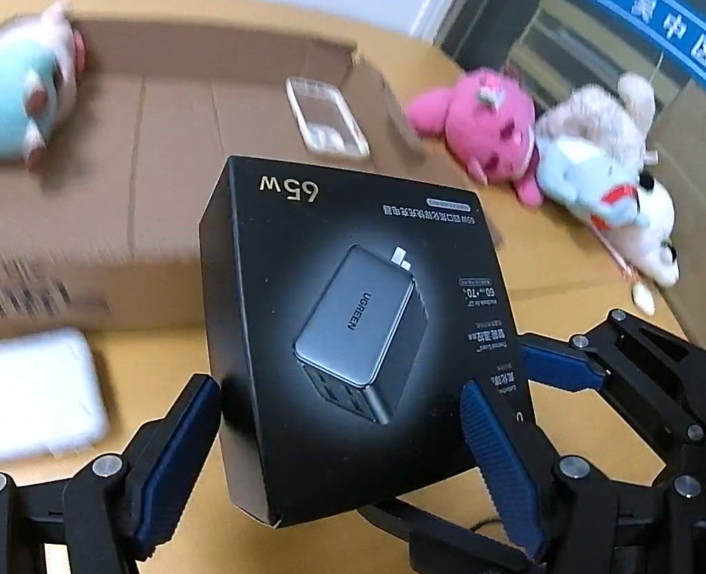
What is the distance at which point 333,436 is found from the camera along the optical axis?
108 mm

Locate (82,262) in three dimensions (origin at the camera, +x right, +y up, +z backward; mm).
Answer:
(-126, 10, -168)

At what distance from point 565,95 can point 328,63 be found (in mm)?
565

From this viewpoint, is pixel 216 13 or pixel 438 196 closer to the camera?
pixel 438 196

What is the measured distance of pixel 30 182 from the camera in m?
0.260

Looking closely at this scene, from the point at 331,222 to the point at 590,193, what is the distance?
0.496 meters

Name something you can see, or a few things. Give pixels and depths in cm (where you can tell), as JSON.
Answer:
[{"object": "clear case", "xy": [327, 125]}, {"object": "teal plush", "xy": [7, 101], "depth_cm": 20.7}, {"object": "black charger box", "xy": [358, 335], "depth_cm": 11.5}, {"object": "white pack", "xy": [21, 396], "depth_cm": 16.7}]

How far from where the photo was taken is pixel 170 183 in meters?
0.321

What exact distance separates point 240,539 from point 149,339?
13.4 centimetres

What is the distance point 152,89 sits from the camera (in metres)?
0.391

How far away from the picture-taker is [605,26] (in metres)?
0.612

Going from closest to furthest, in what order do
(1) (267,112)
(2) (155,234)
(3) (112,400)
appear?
(3) (112,400) → (2) (155,234) → (1) (267,112)

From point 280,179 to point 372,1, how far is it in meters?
0.947

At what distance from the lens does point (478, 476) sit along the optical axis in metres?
0.276

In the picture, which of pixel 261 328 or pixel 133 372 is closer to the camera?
pixel 261 328

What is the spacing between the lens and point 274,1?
746mm

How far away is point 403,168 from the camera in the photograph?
0.415 m

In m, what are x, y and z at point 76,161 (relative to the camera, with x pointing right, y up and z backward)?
(-0.235, 0.105, -0.292)
